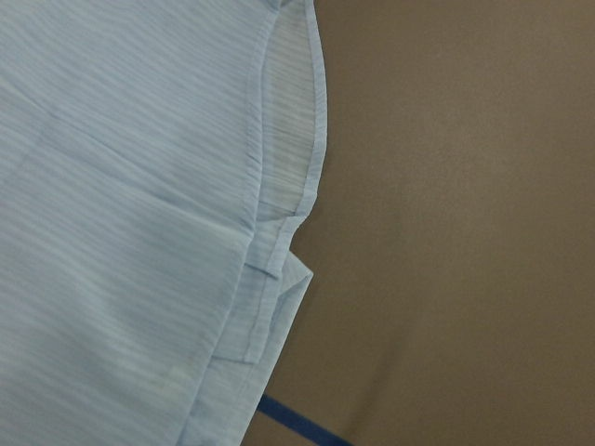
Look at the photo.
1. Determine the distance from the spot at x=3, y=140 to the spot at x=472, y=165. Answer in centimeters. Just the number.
28.9
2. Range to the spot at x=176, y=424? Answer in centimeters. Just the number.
23.5
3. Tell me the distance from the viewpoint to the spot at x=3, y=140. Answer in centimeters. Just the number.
24.6
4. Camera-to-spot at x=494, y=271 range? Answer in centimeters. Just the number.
27.5
